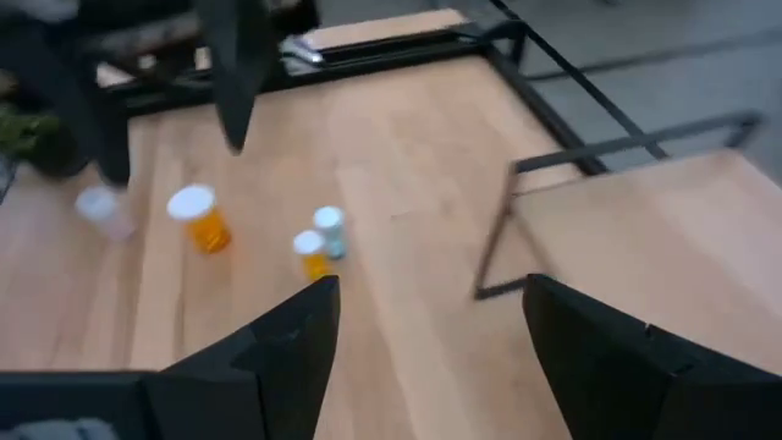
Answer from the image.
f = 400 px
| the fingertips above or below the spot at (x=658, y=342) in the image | above |
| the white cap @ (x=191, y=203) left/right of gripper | left |
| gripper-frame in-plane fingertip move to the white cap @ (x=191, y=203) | left by 0.216 m / down by 0.067 m |
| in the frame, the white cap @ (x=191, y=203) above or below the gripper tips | above |
